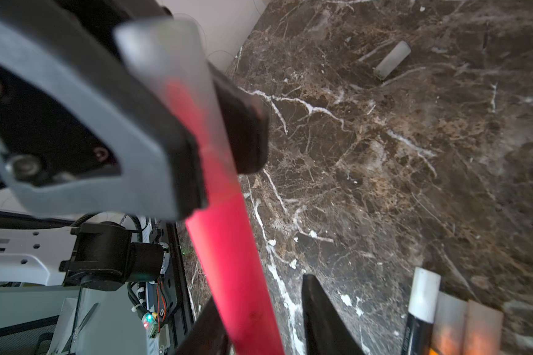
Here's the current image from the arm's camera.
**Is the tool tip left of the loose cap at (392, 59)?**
yes

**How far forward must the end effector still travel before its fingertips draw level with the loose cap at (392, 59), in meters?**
0.19

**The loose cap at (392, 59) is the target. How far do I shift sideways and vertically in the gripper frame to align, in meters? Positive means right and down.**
(0.13, -0.09)

